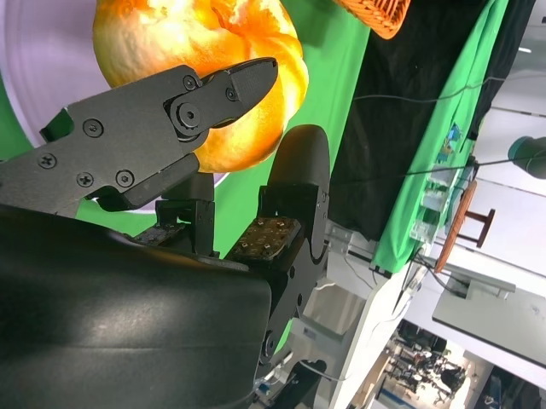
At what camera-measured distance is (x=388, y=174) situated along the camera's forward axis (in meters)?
0.842

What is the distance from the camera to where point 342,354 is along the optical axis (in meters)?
1.042

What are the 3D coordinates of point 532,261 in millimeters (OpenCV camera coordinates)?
(1399, 315, 1793)

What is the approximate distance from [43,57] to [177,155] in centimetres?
12.2

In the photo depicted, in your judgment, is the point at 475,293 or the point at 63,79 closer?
the point at 63,79

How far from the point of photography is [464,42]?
717mm

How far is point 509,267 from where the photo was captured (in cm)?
185.0

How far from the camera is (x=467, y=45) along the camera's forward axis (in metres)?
0.718

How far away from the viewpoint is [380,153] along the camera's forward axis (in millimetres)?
847

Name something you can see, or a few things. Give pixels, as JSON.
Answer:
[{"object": "bread", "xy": [171, 35]}]

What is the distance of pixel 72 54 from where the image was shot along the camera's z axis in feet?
0.588

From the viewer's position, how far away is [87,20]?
0.181 meters

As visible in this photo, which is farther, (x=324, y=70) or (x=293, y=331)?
(x=293, y=331)

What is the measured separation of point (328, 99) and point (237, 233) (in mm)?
215

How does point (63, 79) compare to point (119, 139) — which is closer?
point (119, 139)

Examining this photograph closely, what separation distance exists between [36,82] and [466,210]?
101.3 centimetres

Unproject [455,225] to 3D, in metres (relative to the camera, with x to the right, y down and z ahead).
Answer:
(0.510, 0.062, 0.944)

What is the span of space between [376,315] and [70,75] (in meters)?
1.087
